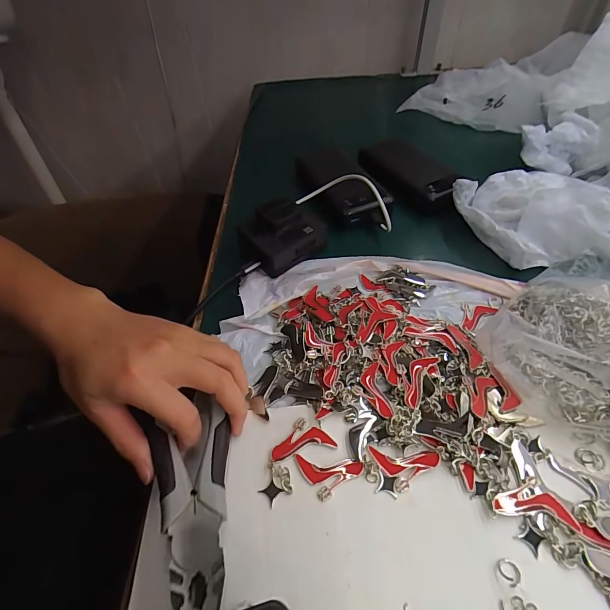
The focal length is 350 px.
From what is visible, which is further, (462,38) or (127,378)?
(462,38)

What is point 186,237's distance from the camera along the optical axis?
960 millimetres

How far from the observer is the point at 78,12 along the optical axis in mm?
732

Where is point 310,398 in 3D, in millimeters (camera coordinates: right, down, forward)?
(4, 73, 276)

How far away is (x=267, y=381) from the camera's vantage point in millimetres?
288

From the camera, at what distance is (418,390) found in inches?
10.61

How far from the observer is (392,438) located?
0.251m

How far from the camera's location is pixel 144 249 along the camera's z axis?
1.015 m

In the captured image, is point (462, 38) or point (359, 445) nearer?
point (359, 445)

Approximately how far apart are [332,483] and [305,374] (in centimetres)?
8.2

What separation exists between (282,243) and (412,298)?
140 millimetres

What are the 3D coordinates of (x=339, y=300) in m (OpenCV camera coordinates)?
(0.033, -0.005, 0.338)

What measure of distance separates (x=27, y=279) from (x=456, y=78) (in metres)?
0.699

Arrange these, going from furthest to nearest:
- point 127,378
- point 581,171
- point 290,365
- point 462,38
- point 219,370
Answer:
point 462,38 > point 581,171 > point 290,365 > point 219,370 > point 127,378

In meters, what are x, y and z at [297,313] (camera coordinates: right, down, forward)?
(-0.008, 0.008, 0.330)

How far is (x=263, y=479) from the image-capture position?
242 mm

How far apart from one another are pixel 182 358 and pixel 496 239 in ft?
1.129

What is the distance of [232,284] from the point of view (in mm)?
368

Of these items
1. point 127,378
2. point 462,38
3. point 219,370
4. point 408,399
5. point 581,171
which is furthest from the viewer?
point 462,38

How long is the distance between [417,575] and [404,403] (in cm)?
10.2

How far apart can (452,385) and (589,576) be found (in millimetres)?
122

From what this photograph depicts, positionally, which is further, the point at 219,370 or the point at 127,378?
the point at 219,370

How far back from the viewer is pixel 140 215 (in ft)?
3.143
